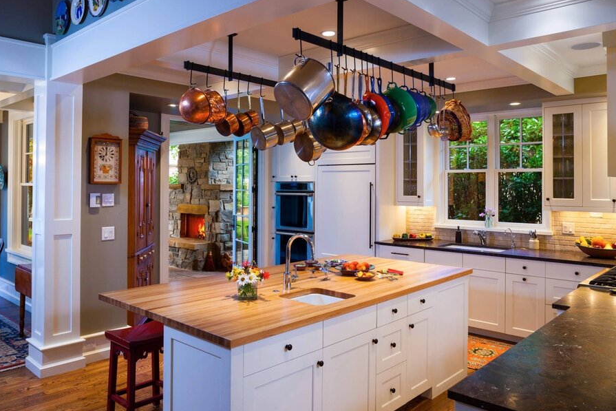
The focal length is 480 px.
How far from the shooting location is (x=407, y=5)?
2.40 metres

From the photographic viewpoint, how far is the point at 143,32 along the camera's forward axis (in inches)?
107

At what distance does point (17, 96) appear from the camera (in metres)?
4.97

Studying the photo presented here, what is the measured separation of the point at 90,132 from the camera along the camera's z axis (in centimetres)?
407

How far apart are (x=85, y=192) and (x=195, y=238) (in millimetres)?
5453

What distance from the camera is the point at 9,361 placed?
406 centimetres

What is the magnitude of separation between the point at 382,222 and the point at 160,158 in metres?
2.68

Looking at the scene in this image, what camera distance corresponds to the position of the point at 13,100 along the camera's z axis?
203 inches

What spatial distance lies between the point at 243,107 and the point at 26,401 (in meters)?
3.46

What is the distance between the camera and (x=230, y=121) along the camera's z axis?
11.2ft

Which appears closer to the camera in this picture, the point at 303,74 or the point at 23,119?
the point at 303,74

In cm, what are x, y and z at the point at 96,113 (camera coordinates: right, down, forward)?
(-182, -79, 412)

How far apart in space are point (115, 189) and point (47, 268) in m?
0.90

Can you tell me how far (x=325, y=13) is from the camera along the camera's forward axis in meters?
3.28

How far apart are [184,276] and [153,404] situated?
4975 mm

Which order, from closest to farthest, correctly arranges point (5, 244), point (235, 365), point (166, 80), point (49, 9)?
point (235, 365), point (49, 9), point (166, 80), point (5, 244)

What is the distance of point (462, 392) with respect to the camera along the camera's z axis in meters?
1.57

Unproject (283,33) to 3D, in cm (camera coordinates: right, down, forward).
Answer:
(-19, -132, 374)

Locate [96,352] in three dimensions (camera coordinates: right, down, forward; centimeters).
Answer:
(-184, 128, 410)

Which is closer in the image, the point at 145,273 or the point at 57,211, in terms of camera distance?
the point at 57,211

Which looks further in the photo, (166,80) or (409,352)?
(166,80)

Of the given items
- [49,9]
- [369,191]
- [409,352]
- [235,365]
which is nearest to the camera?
[235,365]

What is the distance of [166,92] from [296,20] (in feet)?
5.74
